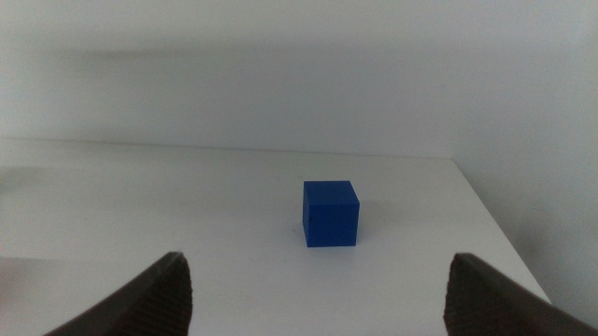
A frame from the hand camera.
What's the distance between the gripper's fingertips and the blue cube? (in m)

0.294

